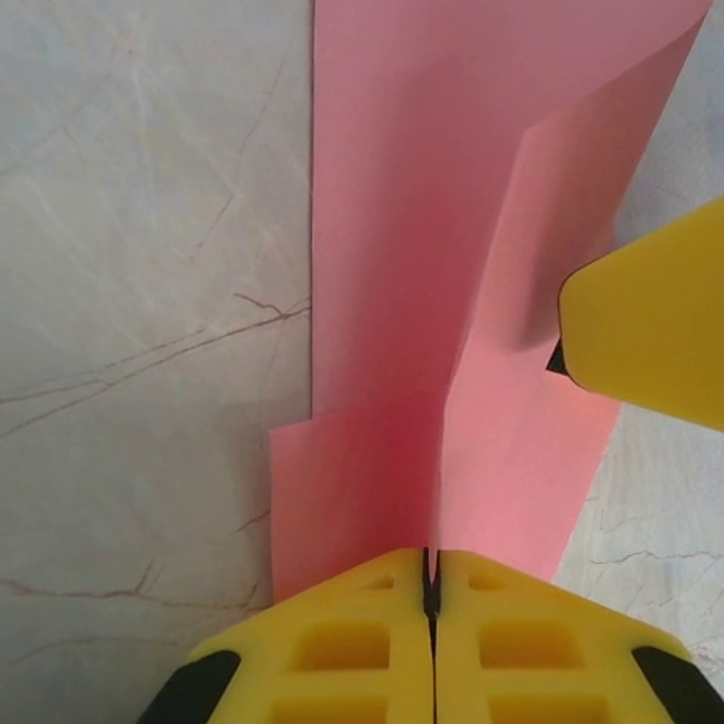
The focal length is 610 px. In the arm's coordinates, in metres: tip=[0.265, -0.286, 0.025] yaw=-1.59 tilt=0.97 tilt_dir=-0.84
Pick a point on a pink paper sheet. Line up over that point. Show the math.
Pink paper sheet: at (487, 109)
Going straight down, the gripper lands at: (394, 576)
Offset right in the image ≈ 0.017 m
Offset up in the image ≈ 0.085 m
Image right, in the arm's axes = (cos(yaw), sin(yaw)) = (cos(-1.59), sin(-1.59)) = (-0.019, -1.000)
Image up, in the arm's axes = (-sin(yaw), cos(yaw)) = (1.000, -0.019)
Move = offset right × image right + offset up × image up = 0.017 × (-0.019, -1.000) + 0.085 × (1.000, -0.019) = (0.085, -0.019) m
New position = tip + move = (0.265, -0.286) + (0.085, -0.019) = (0.350, -0.305) m
Length of the move = √(0.085² + (-0.019)²) = 0.087 m
Lined up before the move (within 0.02 m)? 0.087 ≥ 0.02, so no
